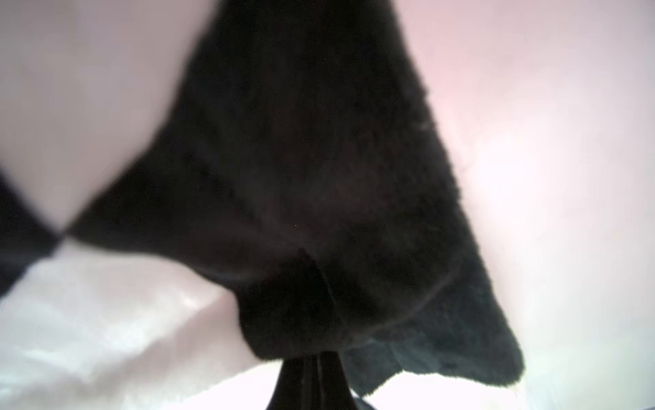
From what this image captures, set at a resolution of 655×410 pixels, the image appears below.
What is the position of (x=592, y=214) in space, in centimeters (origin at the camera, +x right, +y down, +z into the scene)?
(8.9, 0.3, 7.5)

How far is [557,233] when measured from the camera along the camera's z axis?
0.257ft

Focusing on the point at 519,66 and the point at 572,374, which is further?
the point at 572,374

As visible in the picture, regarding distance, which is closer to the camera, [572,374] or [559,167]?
[559,167]

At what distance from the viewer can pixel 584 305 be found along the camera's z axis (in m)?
0.10

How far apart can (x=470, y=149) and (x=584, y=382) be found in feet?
0.66

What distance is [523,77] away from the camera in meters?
0.05

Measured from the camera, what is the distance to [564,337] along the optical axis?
0.386 feet

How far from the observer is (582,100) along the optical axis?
0.182ft

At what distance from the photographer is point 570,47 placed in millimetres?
50

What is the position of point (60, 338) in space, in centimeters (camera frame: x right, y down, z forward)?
(-9.0, 4.3, 7.9)

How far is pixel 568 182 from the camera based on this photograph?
6.7cm

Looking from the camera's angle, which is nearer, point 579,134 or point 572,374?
point 579,134

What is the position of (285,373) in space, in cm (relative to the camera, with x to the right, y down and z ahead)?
(-1.0, 4.2, 6.1)

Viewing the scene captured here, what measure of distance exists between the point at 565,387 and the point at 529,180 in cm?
18.0

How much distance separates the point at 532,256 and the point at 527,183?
0.03m

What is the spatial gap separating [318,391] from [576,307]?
0.12m

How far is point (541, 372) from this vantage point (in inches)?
5.44

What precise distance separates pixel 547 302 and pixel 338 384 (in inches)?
4.03

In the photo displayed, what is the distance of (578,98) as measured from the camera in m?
0.06

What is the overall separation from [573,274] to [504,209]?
5.3cm
